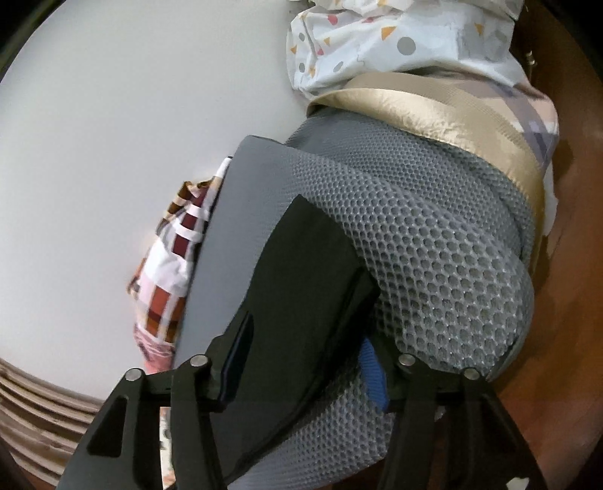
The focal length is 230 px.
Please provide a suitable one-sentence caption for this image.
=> A black gripper reaches towards a dark cloth lying on a grey, mesh-textured padded surface.
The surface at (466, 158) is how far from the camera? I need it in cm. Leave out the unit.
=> 14.7
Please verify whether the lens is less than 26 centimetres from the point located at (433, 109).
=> yes
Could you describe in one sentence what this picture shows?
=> The picture shows the dark fingers of a gripper at a black cloth on a grey padded surface, with patterned fabrics nearby and a pale wall behind.
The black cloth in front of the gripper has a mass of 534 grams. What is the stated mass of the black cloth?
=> 534 grams
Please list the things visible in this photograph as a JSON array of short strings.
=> ["black gripper fingers", "black cloth", "grey padded surface with honeycomb-textured mesh", "gold band", "white fabric with coloured shapes", "checked fabrics", "pale wall", "reddish-brown surface"]
